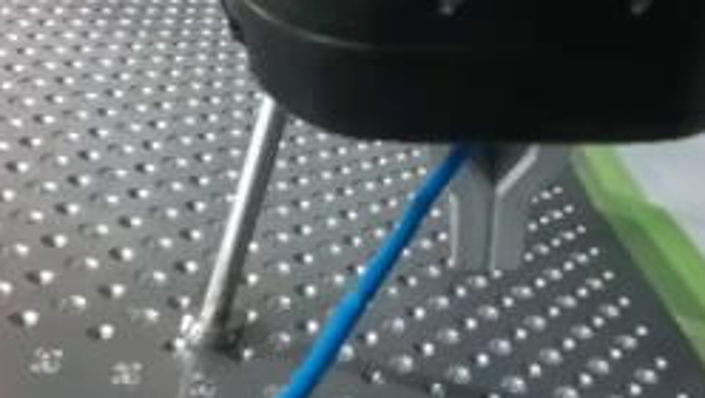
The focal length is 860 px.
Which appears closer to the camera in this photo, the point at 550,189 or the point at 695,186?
the point at 550,189

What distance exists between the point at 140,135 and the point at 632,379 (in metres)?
0.214

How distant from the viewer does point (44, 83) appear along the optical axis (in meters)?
0.370

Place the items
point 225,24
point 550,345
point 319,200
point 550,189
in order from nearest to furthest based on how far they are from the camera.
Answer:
point 550,345 < point 319,200 < point 550,189 < point 225,24

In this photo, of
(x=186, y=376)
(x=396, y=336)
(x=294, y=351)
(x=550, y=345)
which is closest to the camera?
(x=186, y=376)

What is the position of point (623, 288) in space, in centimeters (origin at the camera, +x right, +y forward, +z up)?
(11.9, 37.1, -3.9)

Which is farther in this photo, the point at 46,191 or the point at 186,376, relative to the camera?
the point at 46,191

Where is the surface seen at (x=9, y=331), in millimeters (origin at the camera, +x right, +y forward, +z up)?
(-90, 238, -35)

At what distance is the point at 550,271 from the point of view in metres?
0.366

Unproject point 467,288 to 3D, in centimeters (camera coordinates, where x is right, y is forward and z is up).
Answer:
(4.4, 32.9, -3.4)

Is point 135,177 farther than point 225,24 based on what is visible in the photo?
No

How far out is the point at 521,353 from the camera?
0.988 ft

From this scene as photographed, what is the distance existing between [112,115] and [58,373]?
159 millimetres

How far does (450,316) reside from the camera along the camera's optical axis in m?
0.307

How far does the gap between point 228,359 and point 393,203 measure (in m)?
0.140

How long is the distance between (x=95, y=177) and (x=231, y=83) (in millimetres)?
133

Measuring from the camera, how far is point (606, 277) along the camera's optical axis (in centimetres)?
37.9

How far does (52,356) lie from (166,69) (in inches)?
8.53

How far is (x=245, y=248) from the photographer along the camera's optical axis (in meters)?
0.248

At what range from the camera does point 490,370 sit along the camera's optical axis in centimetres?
28.7

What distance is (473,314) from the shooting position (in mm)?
314

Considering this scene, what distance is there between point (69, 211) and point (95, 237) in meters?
0.017

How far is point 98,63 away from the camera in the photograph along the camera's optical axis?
0.405m
